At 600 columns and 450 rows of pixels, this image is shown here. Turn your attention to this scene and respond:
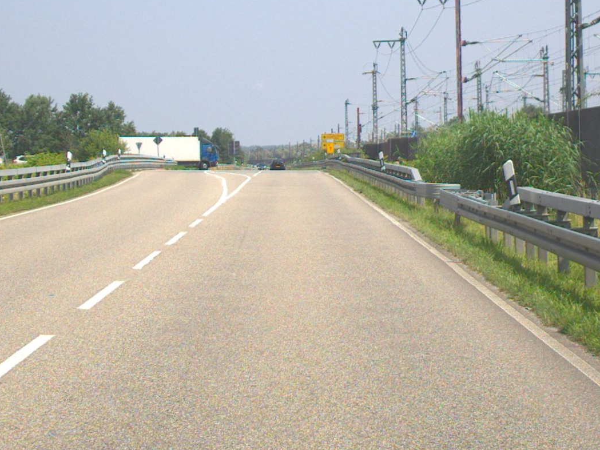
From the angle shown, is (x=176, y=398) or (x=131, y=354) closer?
(x=176, y=398)

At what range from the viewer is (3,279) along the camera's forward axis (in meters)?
21.7

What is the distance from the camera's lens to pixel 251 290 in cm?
2016

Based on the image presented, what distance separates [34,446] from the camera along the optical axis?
32.3 feet

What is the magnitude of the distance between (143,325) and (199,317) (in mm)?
883

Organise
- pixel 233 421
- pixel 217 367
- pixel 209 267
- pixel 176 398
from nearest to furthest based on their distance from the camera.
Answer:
pixel 233 421, pixel 176 398, pixel 217 367, pixel 209 267

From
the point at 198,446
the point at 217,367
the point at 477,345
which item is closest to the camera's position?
the point at 198,446

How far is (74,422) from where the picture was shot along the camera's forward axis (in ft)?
35.0

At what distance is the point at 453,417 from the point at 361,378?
1.84 metres

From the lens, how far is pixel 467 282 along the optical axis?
848 inches

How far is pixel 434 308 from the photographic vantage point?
59.7 feet

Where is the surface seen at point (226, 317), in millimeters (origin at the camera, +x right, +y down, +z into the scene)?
(-636, 794, 16986)

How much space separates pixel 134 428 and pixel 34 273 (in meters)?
12.5

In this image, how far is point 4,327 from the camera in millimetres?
16027

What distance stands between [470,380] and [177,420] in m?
2.57

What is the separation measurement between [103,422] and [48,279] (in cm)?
1106

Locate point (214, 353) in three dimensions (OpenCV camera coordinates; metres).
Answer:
(-0.62, 0.92, 14.24)

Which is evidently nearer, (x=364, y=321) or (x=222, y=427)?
(x=222, y=427)

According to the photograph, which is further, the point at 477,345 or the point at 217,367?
the point at 477,345

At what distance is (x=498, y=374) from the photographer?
13038 millimetres

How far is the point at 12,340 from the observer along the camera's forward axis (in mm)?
15051

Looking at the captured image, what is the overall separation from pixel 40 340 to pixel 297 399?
155 inches

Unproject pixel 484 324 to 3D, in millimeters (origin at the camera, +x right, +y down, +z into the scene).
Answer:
(1554, 834, 16533)
